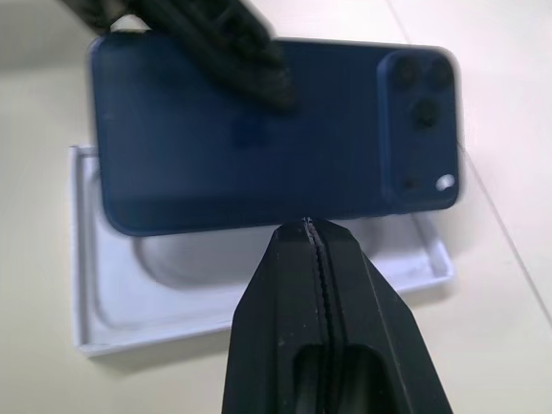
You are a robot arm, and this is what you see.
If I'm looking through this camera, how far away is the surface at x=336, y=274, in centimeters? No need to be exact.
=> Around 7 centimeters.
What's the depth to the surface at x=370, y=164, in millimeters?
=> 159 millimeters, roughly.
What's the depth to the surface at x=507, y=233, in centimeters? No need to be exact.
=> It's about 24 centimeters away.
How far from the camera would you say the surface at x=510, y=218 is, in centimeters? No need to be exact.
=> I'd estimate 25 centimeters.
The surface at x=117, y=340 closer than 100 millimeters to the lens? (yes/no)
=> No.
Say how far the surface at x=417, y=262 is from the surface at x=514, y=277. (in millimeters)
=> My estimate is 64 millimeters.
